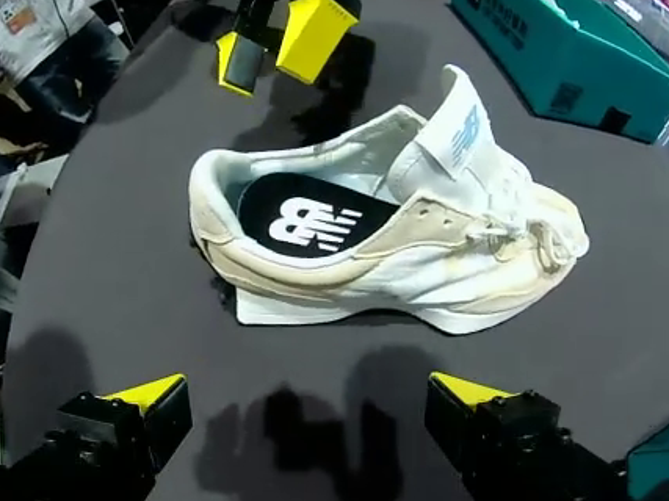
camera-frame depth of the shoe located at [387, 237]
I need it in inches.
roughly 6.0 inches

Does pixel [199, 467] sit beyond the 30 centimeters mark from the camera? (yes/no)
no

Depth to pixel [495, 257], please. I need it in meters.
roughly 0.187 meters

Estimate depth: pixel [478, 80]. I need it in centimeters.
roughly 37.7 centimeters

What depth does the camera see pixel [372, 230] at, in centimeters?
roughly 20.0 centimeters

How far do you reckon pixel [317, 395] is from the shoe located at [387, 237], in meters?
roughly 0.125 meters

